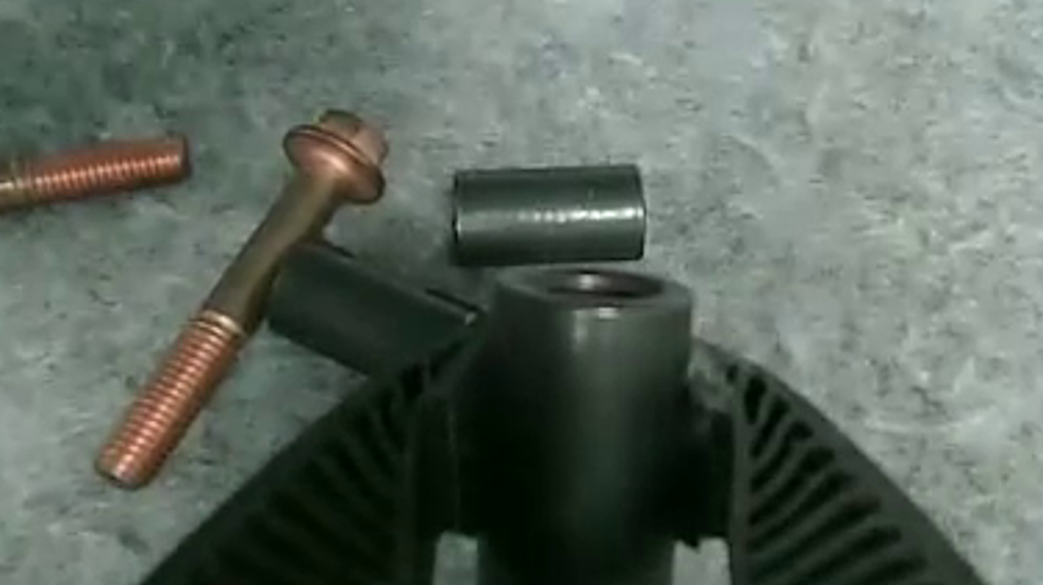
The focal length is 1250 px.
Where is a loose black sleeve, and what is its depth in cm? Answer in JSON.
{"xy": [545, 212], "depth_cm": 22.6}
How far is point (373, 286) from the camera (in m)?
0.213
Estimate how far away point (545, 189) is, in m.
0.228
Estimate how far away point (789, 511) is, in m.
0.102
